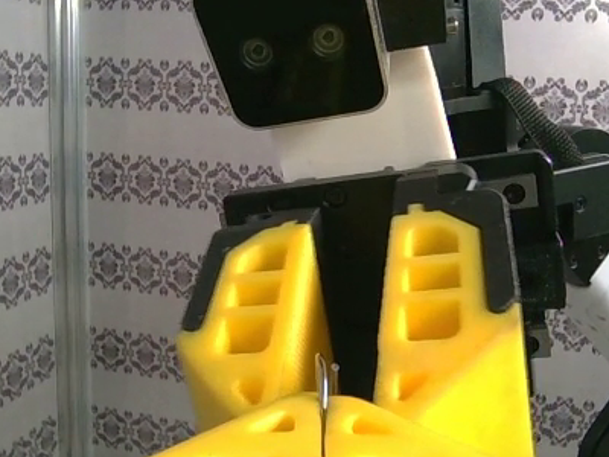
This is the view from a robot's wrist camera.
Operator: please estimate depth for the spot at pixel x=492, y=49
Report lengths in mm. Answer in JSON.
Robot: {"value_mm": 244}
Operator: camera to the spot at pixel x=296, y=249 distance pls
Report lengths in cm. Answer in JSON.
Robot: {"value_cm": 14.1}
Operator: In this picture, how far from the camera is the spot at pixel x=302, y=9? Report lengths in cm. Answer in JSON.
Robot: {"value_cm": 14.4}
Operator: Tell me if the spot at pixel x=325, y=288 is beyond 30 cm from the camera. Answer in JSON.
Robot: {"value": false}
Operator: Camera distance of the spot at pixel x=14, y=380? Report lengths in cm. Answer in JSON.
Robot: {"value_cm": 84.7}
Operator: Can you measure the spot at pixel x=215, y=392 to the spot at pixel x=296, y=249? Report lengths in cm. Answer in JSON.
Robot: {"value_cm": 4.2}
